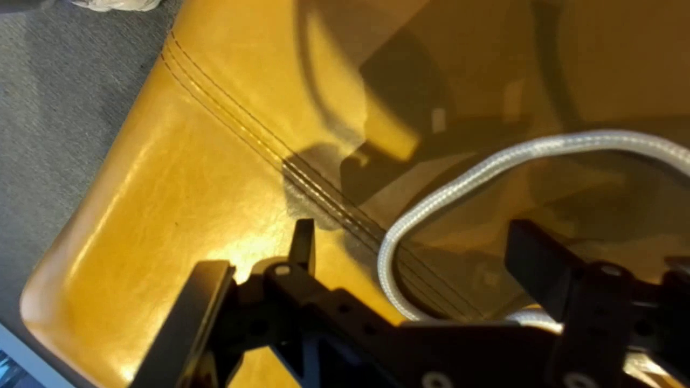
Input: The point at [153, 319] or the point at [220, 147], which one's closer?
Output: The point at [220, 147]
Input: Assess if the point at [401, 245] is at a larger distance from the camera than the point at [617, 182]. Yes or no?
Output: Yes
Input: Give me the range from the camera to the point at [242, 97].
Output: 16.9 cm
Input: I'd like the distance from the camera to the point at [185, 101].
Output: 18.0 cm
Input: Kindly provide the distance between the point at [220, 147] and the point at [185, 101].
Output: 2.6 cm
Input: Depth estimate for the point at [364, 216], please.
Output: 17.6 cm
